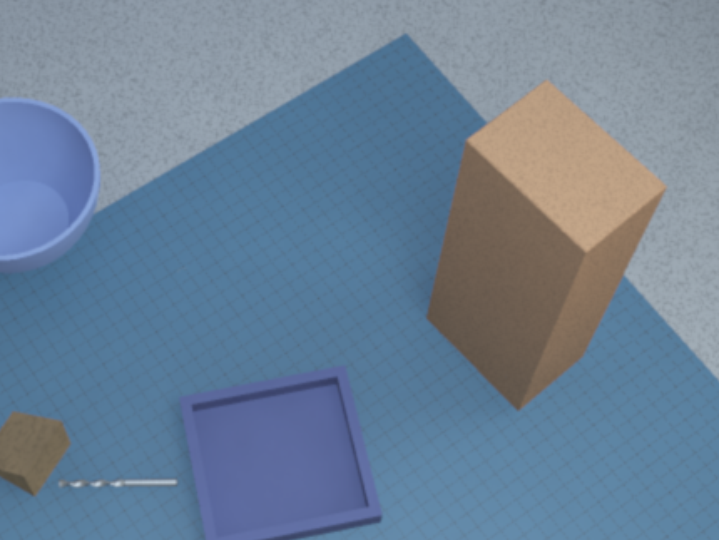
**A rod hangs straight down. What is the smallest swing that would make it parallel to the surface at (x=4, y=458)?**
about 48°

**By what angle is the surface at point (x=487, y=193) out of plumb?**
about 0°

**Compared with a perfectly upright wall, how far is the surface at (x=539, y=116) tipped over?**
about 90°

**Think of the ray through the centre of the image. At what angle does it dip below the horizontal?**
about 62°

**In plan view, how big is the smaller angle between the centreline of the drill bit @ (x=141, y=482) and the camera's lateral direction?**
about 2°

